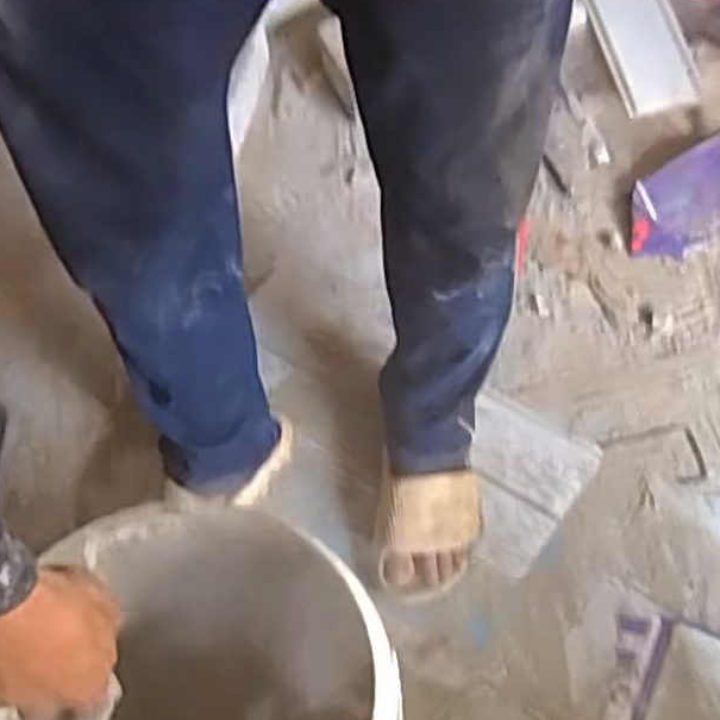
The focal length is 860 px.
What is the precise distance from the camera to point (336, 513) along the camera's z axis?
41.88 inches

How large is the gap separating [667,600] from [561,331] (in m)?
0.403

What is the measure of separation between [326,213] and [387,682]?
835mm

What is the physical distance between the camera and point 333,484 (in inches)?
42.77

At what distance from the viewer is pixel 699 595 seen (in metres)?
0.977

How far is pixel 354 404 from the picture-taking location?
3.764 ft

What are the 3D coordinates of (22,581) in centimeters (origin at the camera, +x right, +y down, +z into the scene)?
(-16.2, 11.1, 43.2)

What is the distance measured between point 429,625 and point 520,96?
60.7 centimetres

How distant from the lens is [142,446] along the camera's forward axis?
3.831ft

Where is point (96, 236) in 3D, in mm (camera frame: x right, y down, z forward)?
(-193, -82, 730)

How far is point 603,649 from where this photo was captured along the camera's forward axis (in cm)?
95.3

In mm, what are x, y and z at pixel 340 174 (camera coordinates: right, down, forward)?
(-16, -250, 1362)

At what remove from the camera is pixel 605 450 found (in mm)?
1094

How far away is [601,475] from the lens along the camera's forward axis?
1080 millimetres

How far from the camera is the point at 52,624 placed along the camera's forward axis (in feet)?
1.484
